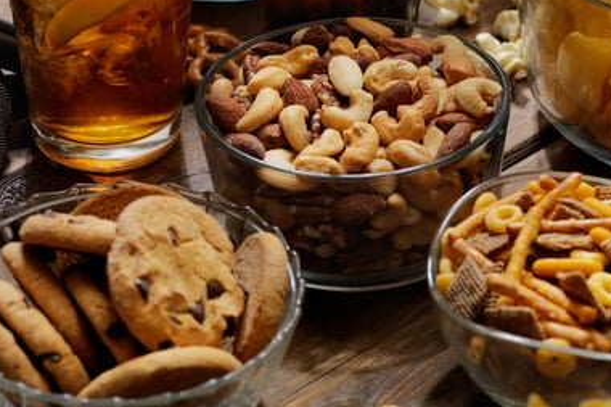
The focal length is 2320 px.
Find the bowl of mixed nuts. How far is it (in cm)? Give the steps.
Position in the image: (352, 140)
Edges: (205, 140), (504, 137)
Size in the image = √((504 - 205)² + (140 - 137)²) = 299 px
True size ≈ 11.6 cm
Depth = focal length × true size / size in the image = 2320 × 11.6 / 299 = 90.0 cm
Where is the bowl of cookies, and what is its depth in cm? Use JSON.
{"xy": [121, 320], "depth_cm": 80.1}
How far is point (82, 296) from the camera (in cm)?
80.4
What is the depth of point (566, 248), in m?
0.844
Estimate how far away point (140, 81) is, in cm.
94.2
